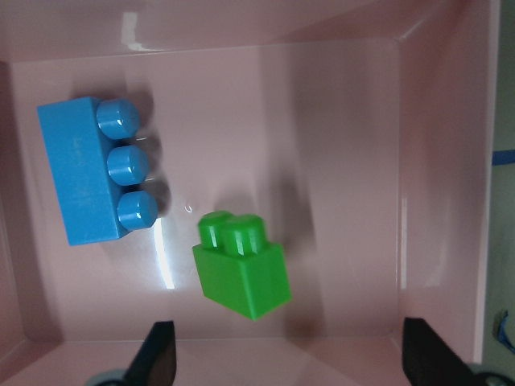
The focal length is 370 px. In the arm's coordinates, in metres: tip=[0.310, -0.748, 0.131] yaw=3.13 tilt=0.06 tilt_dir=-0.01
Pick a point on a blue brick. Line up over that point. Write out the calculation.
Blue brick: at (88, 182)
Spot straight below the gripper: (286, 278)
Error right in the picture ≈ -0.129 m
Error up in the picture ≈ 0.060 m
Picture right, in the arm's axes = (cos(yaw), sin(yaw)) = (cos(3.13), sin(3.13)) = (-1.000, 0.012)
Picture up, in the arm's axes = (-sin(yaw), cos(yaw)) = (-0.012, -1.000)
Move = error right · picture right + error up · picture up = -0.129 · (-1.000, 0.012) + 0.060 · (-0.012, -1.000) = (0.128, -0.062) m
Target = tip + move = (0.310, -0.748) + (0.128, -0.062) = (0.438, -0.810) m
Distance to move = √(0.128² + (-0.062)²) = 0.142 m
Already lined up (within 0.02 m)? 0.142 ≥ 0.02, so no
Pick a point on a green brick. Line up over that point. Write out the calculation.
Green brick: at (241, 265)
Spot straight below the gripper: (286, 278)
Error right in the picture ≈ -0.025 m
Error up in the picture ≈ 0.013 m
Picture right, in the arm's axes = (cos(yaw), sin(yaw)) = (cos(3.13), sin(3.13)) = (-1.000, 0.012)
Picture up, in the arm's axes = (-sin(yaw), cos(yaw)) = (-0.012, -1.000)
Move = error right · picture right + error up · picture up = -0.025 · (-1.000, 0.012) + 0.013 · (-0.012, -1.000) = (0.025, -0.013) m
Target = tip + move = (0.310, -0.748) + (0.025, -0.013) = (0.335, -0.761) m
Distance to move = √(0.025² + (-0.013)²) = 0.028 m
Already lined up (within 0.02 m)? 0.028 ≥ 0.02, so no
